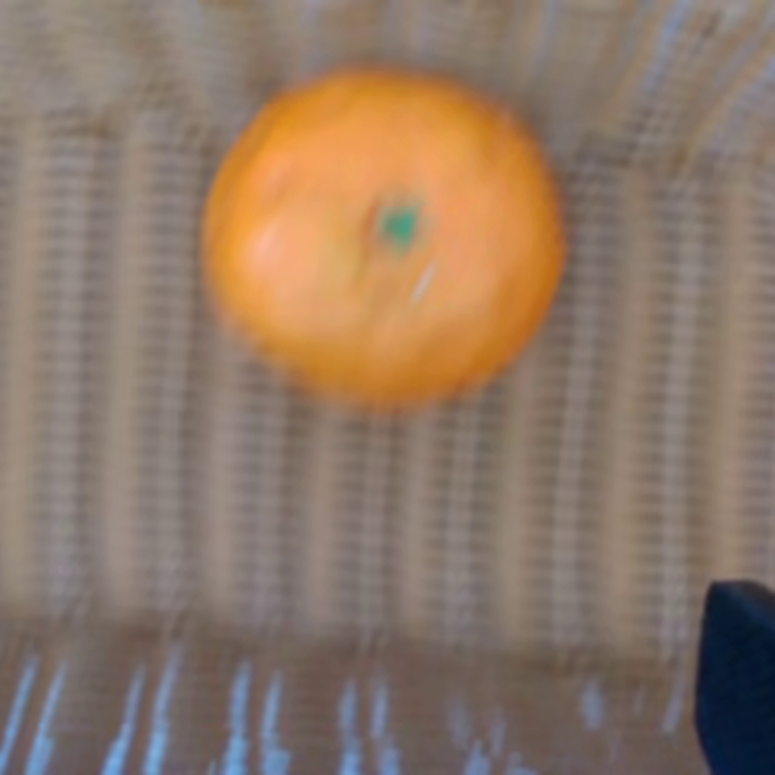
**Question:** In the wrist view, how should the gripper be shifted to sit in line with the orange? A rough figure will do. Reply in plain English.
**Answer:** For a straight-on approach to the orange, shift the end effector 1cm to the right and 3cm up.

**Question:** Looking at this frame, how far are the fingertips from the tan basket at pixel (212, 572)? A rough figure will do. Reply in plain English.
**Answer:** The distance separating the tan basket from the fingertips is 12cm.

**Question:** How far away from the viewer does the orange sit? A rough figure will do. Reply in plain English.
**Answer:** The distance between the lens and the orange is 19cm.

